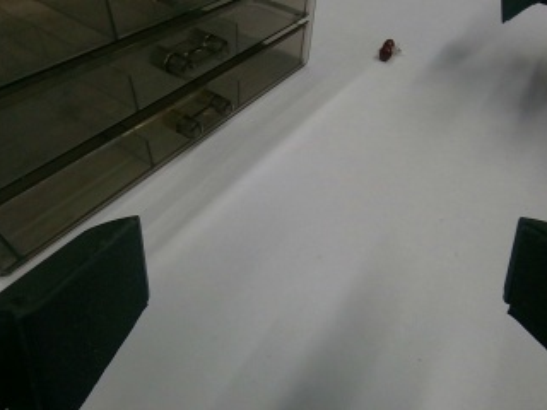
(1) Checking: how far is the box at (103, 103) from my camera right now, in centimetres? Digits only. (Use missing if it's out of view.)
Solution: 16
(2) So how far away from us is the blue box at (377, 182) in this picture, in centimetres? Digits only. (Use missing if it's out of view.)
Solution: missing
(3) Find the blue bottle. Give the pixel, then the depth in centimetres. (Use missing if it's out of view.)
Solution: missing
